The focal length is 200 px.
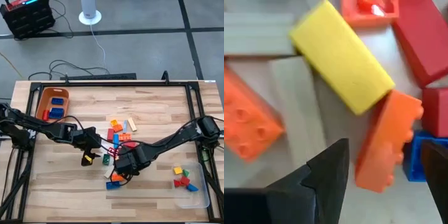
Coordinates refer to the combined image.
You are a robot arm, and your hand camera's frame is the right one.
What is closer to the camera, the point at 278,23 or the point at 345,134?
the point at 278,23

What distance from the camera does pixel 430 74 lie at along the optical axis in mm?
116

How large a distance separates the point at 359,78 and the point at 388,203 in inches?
4.27

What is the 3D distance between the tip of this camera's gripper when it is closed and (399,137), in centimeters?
1.6

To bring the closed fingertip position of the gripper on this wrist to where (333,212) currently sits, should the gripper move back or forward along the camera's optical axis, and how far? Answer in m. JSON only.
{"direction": "back", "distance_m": 0.023}

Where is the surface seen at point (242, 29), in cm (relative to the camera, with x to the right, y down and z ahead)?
(-5.5, -4.9, 12.9)

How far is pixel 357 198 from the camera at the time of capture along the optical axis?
160 millimetres

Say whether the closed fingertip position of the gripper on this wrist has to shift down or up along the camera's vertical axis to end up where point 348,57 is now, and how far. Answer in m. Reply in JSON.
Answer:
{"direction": "up", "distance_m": 0.050}

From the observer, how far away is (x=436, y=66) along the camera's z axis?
11.6 centimetres

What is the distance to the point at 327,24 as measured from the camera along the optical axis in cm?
11.1

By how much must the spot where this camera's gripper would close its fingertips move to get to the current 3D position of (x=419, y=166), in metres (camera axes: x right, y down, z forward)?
(0.026, 0.017, 0.021)

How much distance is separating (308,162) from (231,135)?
0.079 metres

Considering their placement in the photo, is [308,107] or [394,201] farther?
[394,201]

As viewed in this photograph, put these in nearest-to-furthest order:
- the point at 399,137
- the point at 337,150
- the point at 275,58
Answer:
the point at 337,150 < the point at 399,137 < the point at 275,58

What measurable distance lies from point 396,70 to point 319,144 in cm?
7.5

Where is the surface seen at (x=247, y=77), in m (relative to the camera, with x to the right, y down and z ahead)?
(-0.059, -0.024, 0.148)

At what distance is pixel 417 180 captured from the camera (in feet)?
0.411

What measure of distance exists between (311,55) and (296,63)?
19 millimetres

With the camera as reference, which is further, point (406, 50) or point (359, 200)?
point (359, 200)

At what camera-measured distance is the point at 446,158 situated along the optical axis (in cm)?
7.6

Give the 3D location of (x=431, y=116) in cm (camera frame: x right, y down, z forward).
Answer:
(6.3, 0.3, 12.5)

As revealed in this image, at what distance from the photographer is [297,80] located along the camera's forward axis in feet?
0.436

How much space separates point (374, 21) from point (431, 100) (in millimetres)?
62

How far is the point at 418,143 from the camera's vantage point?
12.2 cm

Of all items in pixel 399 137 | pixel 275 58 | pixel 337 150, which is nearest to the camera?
pixel 337 150

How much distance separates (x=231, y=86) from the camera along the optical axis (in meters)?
0.131

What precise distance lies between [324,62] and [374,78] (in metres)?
0.029
